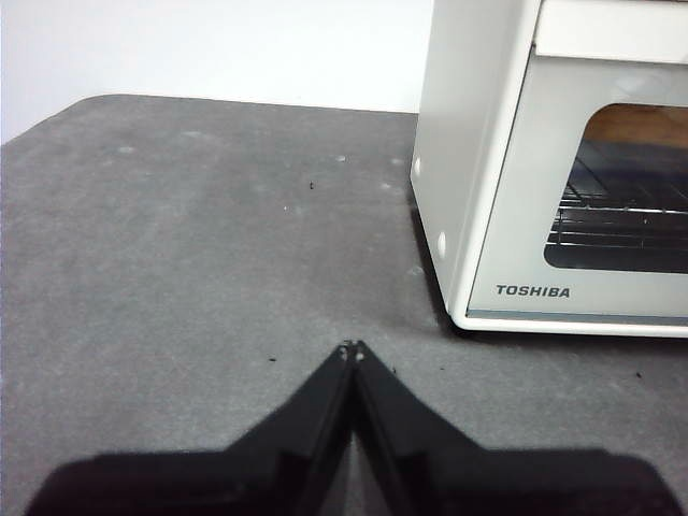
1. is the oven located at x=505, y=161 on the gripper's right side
Yes
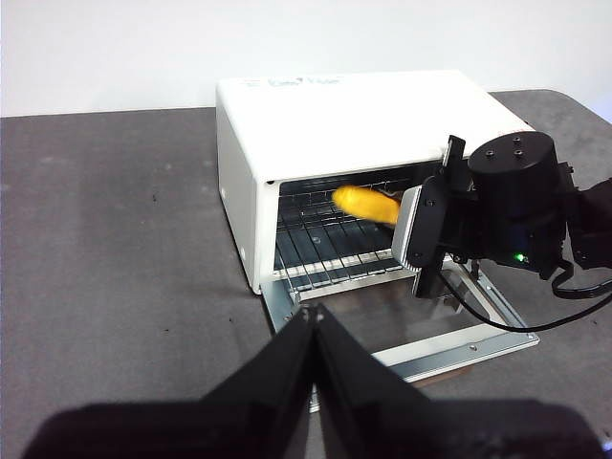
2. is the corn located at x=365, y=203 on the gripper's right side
Yes
